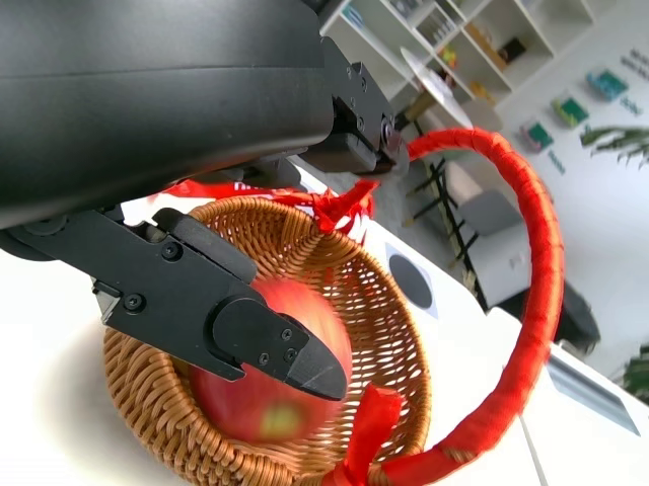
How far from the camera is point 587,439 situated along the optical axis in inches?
23.58

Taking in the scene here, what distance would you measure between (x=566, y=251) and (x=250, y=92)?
113.91 inches

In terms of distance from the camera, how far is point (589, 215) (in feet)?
8.25

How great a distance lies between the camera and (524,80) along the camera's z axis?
133.65 inches

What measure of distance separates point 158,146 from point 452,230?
125.33 inches

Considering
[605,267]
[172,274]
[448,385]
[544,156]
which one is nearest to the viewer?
[172,274]

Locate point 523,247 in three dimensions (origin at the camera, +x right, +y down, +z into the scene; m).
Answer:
(1.340, 0.030, 2.769)

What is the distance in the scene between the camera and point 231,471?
15.6 centimetres

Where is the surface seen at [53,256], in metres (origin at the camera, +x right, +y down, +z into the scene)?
(-0.050, 0.002, 0.072)

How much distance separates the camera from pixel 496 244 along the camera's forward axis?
294.7cm

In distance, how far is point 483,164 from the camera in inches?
122.15

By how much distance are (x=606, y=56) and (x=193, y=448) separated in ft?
12.12

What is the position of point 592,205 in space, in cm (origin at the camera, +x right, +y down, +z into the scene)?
(166.7, -24.3, 252.9)

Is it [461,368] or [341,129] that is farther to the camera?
[461,368]

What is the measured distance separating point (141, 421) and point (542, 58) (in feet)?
13.20

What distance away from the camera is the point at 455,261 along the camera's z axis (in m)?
2.88

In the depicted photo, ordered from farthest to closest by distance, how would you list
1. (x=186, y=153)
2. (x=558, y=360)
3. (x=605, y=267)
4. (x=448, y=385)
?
1. (x=605, y=267)
2. (x=558, y=360)
3. (x=448, y=385)
4. (x=186, y=153)

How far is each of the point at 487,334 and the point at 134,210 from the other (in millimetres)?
504

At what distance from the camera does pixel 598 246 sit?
7.865 feet

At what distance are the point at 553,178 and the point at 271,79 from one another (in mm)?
3201

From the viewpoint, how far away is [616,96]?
269.0cm

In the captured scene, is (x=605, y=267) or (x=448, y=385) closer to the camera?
(x=448, y=385)

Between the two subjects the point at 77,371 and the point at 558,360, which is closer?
the point at 77,371
